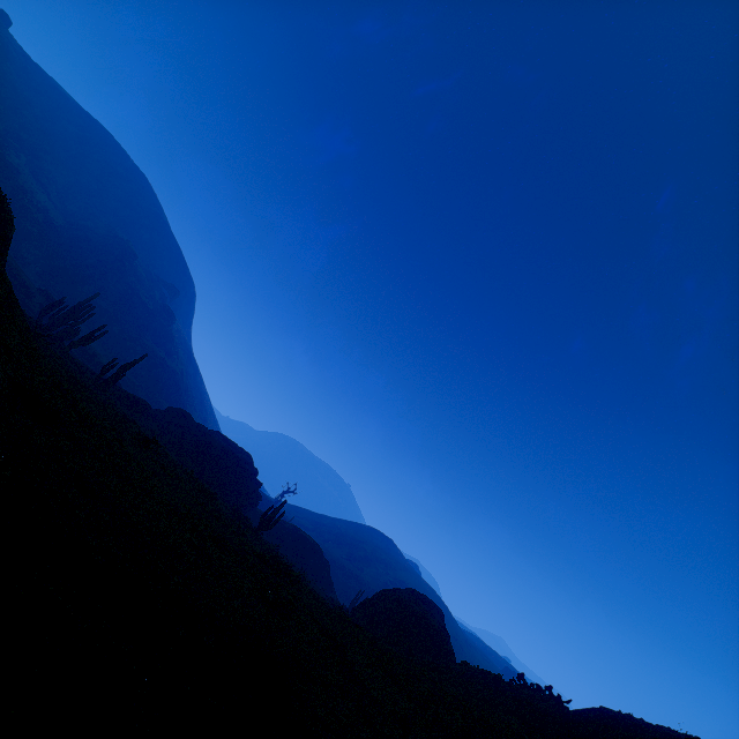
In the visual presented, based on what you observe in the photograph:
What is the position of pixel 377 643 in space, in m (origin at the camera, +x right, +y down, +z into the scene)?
(0.23, 8.36, 11.26)

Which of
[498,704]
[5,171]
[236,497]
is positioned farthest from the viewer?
[5,171]

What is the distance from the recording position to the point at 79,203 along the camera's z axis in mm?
77750

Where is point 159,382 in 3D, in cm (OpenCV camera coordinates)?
(-3751, 238, 6612)

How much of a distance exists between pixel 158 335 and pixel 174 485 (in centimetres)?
7383

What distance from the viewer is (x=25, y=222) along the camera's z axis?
189ft

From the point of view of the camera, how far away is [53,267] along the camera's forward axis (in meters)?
58.6

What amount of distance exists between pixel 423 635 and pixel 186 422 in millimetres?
31275

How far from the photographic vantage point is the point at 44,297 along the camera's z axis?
45.9 metres

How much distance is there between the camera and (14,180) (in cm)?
5916

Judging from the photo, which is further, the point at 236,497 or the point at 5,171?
the point at 5,171

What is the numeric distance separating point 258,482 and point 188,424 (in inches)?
405

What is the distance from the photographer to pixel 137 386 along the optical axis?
60781 millimetres

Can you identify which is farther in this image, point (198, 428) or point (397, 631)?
point (198, 428)

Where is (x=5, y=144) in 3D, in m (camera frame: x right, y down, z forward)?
(-61.96, -38.20, 62.84)

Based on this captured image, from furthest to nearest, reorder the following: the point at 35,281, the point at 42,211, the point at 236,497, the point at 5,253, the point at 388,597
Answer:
the point at 42,211 > the point at 35,281 > the point at 236,497 > the point at 388,597 > the point at 5,253

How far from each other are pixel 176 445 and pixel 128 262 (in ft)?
195

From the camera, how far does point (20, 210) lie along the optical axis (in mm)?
57375

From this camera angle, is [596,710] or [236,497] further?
[236,497]

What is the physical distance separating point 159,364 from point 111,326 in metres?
9.84

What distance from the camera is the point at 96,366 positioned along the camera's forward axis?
45.4 m

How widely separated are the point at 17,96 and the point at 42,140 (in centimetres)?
812

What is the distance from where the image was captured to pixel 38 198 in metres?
64.4
